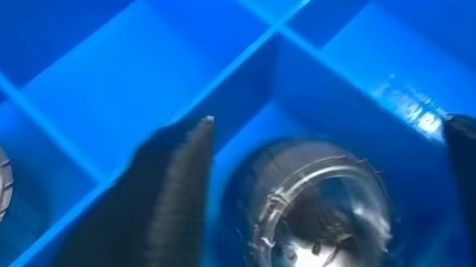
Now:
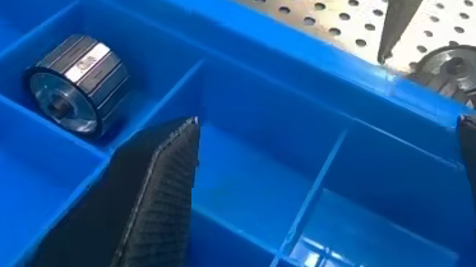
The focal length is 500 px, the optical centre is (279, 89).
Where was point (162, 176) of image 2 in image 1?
on the gripper
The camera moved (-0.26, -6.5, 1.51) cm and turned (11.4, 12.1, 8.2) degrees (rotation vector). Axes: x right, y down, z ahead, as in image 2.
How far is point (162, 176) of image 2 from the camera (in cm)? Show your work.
Same point in image 1: it moves with the camera, so can't triangulate
Depth by eye: about 7.8 cm
